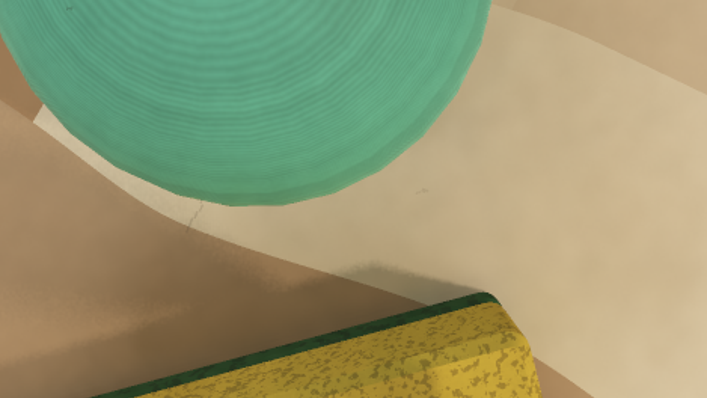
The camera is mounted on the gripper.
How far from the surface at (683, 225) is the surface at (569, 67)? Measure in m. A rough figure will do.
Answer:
0.04 meters
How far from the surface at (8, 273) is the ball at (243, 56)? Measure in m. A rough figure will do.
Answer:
0.09 meters
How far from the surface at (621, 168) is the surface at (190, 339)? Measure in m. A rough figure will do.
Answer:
0.09 meters
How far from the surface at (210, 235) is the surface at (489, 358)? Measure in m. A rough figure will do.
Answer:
0.06 meters
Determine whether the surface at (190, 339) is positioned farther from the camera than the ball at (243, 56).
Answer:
yes
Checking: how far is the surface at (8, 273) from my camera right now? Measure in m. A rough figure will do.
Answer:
0.14 meters
